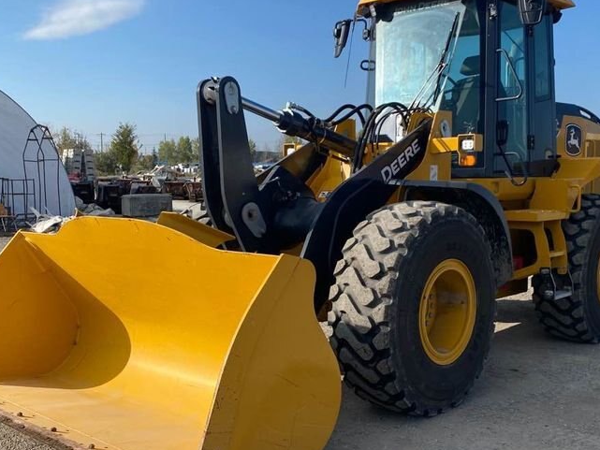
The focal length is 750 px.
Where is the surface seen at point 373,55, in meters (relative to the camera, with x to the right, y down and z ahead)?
(0.58, -1.33, 5.97)

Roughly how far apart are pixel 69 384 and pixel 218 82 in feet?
6.35

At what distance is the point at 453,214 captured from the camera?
432cm

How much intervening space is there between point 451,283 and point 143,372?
1.89 meters

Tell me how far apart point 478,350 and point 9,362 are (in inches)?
111

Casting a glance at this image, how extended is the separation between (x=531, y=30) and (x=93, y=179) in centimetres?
2036

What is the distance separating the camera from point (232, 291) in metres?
3.73

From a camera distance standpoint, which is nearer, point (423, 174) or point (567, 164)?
point (423, 174)

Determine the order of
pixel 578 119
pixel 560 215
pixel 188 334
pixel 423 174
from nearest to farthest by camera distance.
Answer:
pixel 188 334
pixel 423 174
pixel 560 215
pixel 578 119

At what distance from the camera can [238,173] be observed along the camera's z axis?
175 inches

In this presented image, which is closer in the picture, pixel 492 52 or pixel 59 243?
pixel 59 243

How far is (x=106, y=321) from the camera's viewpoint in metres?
4.52

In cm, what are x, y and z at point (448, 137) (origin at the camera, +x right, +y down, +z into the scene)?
(102, -60, 519)

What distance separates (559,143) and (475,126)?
148 centimetres

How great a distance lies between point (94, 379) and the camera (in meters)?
4.30

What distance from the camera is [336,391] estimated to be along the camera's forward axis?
132 inches

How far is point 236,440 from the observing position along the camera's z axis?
9.65 feet

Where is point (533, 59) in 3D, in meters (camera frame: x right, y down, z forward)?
(1.83, -1.30, 5.98)

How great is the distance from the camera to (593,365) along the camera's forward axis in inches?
217

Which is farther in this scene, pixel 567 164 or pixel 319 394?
pixel 567 164

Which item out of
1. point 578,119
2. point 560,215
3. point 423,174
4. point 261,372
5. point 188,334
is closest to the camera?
point 261,372

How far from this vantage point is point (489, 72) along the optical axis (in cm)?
545

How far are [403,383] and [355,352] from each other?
0.34m
